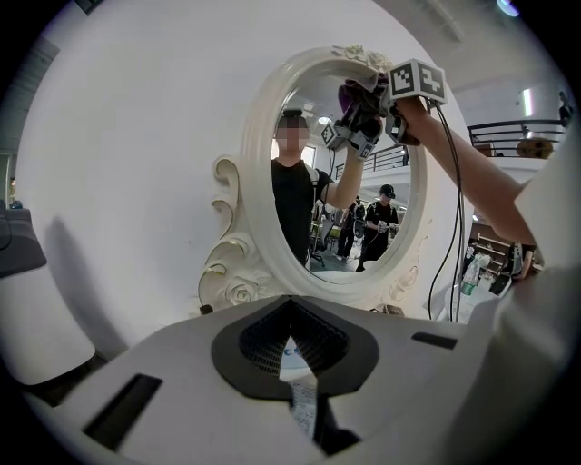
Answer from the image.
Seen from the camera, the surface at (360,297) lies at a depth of 30.3 cm.
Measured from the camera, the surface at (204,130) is 17.0 cm away.
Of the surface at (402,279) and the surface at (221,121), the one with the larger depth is the surface at (402,279).
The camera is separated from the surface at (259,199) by 20.2 cm.
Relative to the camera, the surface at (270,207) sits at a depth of 21.0 cm.
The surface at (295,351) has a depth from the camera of 20.6 cm.
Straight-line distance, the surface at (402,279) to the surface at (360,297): 19.3 cm.
